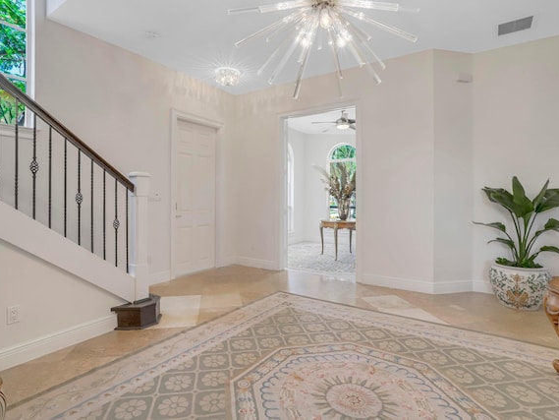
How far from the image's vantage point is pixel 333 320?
2.78m

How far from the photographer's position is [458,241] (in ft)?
12.1

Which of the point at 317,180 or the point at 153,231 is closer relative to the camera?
the point at 153,231

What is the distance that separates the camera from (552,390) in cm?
173

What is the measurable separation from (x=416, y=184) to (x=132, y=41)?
151 inches

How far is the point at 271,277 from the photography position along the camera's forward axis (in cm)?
429

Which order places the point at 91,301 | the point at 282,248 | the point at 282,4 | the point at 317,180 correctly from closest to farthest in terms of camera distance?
the point at 282,4
the point at 91,301
the point at 282,248
the point at 317,180

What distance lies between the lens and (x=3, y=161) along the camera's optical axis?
8.64 ft

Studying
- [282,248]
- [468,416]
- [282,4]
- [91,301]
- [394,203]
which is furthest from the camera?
[282,248]

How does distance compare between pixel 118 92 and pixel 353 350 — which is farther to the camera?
pixel 118 92

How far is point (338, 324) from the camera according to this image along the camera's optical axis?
269 cm

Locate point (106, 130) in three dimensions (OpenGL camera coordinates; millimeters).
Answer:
(-2024, 932, -3419)

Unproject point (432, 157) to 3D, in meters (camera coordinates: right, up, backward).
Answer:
(1.89, 0.64, -3.60)

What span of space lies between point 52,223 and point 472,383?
149 inches

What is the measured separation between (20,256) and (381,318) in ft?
9.78

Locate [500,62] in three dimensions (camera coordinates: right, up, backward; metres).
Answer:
(2.68, 1.79, -3.55)

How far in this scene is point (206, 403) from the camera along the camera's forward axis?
5.32 ft

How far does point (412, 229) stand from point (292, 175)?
4805 mm

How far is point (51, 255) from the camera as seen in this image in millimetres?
2159

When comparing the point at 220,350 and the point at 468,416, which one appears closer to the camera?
the point at 468,416

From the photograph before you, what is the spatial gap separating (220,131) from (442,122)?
3290 millimetres

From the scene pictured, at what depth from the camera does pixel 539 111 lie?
335 centimetres

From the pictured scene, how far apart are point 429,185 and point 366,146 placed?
962mm
